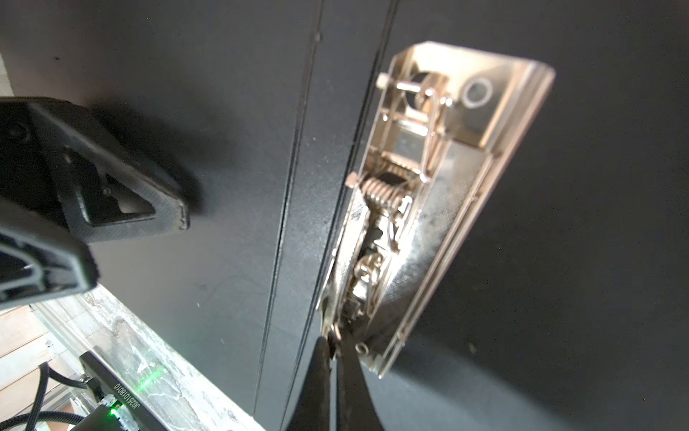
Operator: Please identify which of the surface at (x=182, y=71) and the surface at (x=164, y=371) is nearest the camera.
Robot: The surface at (x=182, y=71).
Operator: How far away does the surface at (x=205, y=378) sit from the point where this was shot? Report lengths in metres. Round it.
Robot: 0.18m.
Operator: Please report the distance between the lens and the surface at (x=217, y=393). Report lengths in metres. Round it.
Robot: 0.18m.
